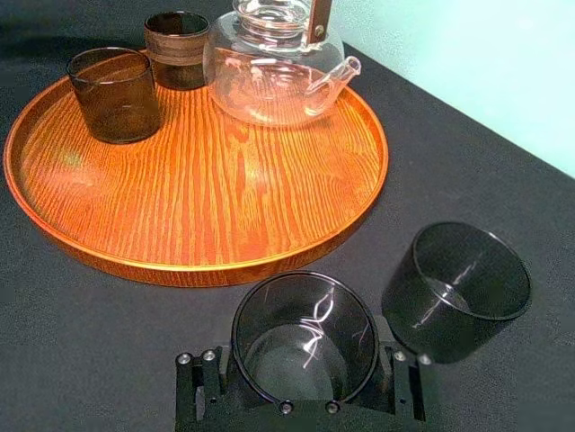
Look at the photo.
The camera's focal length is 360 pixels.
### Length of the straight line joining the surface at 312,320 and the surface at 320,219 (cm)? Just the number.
9.7

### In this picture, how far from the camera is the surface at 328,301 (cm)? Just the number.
18.8

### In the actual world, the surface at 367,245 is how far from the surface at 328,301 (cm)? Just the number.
9.1

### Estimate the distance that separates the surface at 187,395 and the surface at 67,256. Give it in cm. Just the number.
15.2

